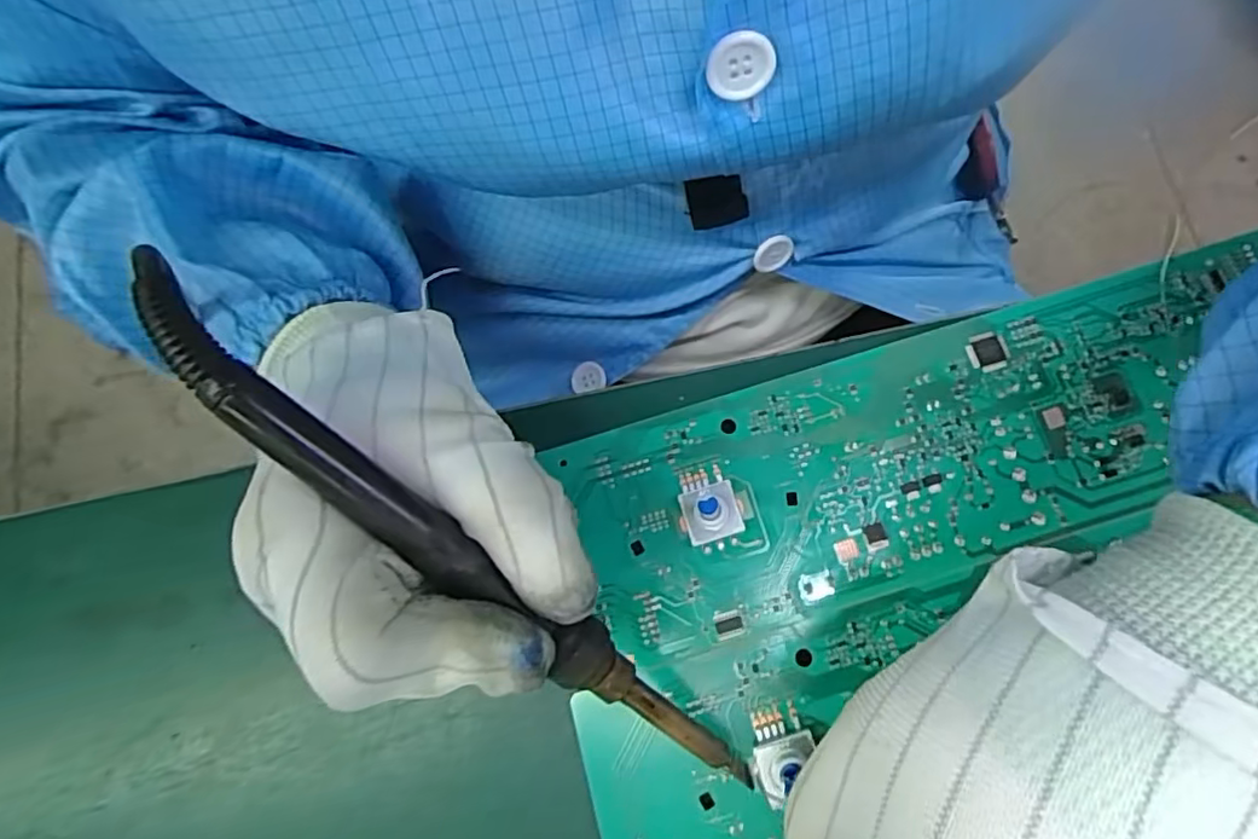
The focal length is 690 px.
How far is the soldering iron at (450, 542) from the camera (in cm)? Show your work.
Edge pixels: (130, 265), (751, 784)
Physical size across the line of sight ~ 20.8 cm
Size in pixels = sqrt((751 - 130)**2 + (784 - 265)**2) = 809 px
Distance from the camera = focal length * physical size / size in pixels = 690 * 20.8 / 809 = 17.7 cm
